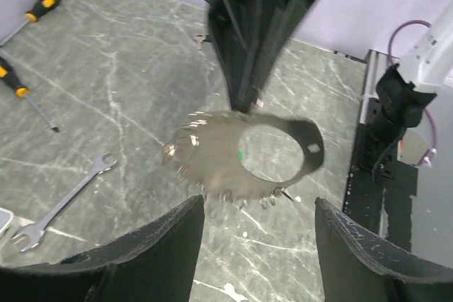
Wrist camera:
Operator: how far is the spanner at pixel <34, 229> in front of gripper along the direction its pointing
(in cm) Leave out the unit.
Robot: 10.6
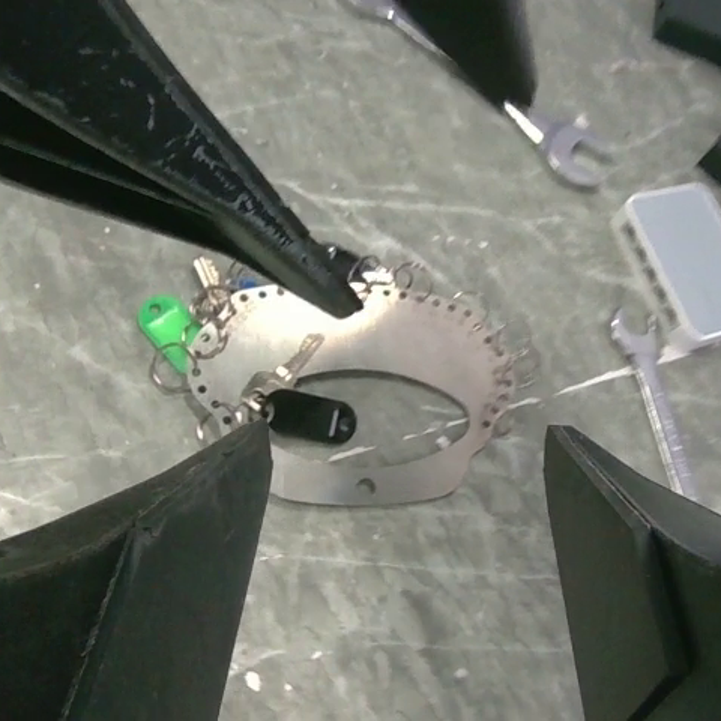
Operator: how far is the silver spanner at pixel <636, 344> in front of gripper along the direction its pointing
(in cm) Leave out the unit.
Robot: 18.1
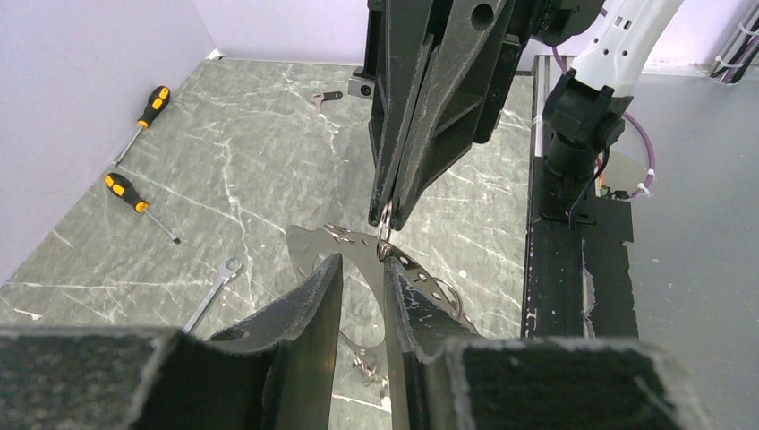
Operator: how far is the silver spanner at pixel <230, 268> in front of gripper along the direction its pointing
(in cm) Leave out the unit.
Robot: 19.3
